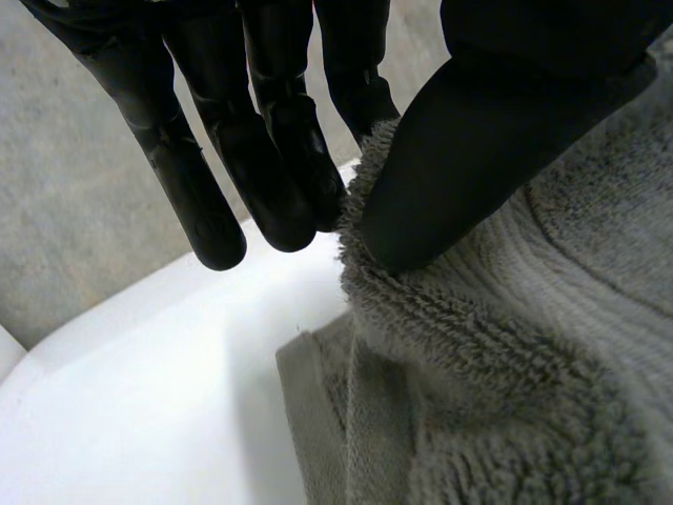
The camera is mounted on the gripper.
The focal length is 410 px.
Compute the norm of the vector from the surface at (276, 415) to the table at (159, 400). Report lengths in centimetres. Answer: 8.7cm.
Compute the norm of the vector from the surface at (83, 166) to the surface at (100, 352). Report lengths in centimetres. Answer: 22.7cm.
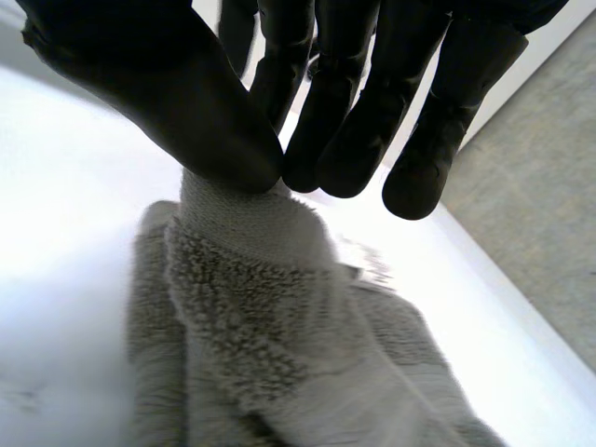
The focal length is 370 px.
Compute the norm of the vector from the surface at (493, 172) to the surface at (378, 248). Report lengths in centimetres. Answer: 49.1cm.
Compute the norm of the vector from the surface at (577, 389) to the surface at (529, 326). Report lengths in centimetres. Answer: 9.3cm.
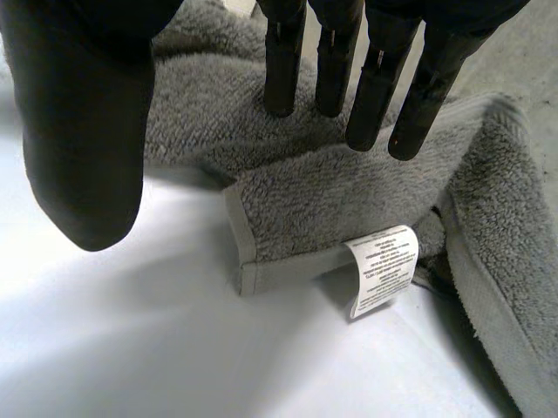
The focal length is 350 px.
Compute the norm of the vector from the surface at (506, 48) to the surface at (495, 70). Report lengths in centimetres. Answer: 3.7cm.
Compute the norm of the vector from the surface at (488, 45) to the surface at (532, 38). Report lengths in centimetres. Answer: 6.2cm.
